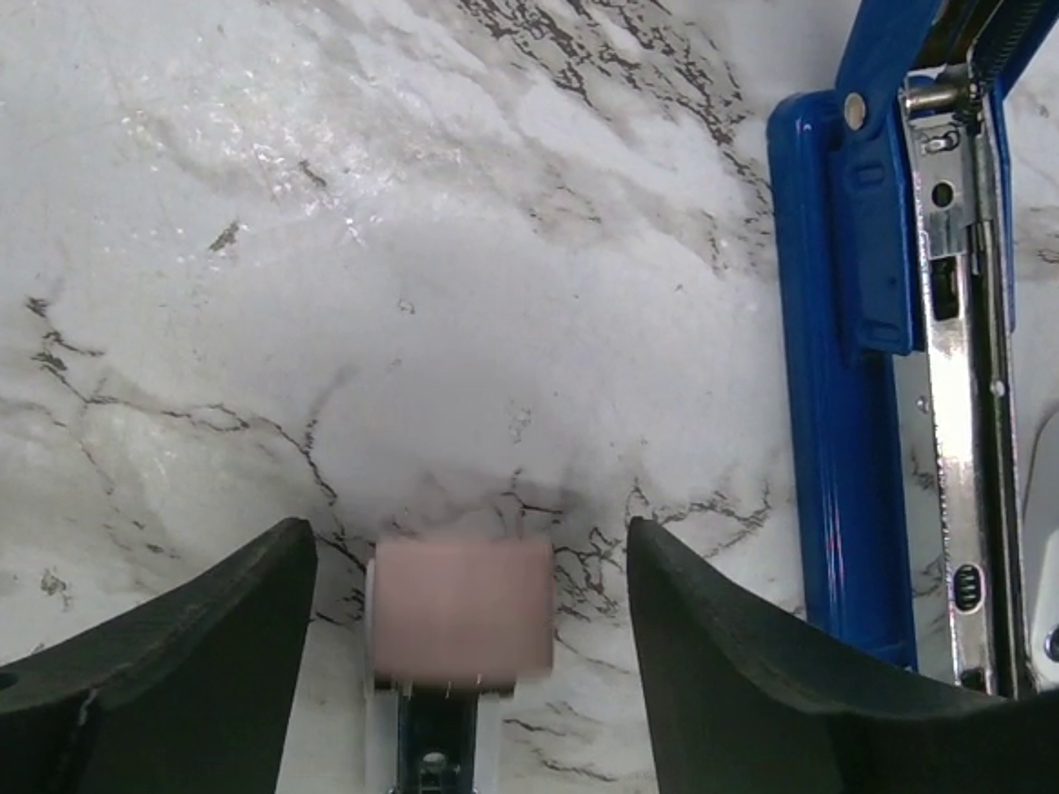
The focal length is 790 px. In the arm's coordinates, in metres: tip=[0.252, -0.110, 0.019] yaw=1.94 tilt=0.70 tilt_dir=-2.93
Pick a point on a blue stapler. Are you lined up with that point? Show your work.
Blue stapler: at (887, 146)
Going straight down, the gripper lands at: (468, 535)
Gap right in the image ≈ 0.066 m
Gap up in the image ≈ 0.069 m
Image right, in the arm's axes = (cos(yaw), sin(yaw)) = (cos(1.94), sin(1.94)) = (-0.361, 0.933)
Image up, in the arm's axes = (-sin(yaw), cos(yaw)) = (-0.933, -0.361)
Move = gap right × image right + gap up × image up = 0.066 × (-0.361, 0.933) + 0.069 × (-0.933, -0.361) = (-0.088, 0.037) m
New position = tip + move = (0.252, -0.110) + (-0.088, 0.037) = (0.164, -0.073) m
Distance to move = √((-0.088)² + 0.037²) = 0.095 m
Lined up (within 0.02 m)? 0.095 ≥ 0.02, so no
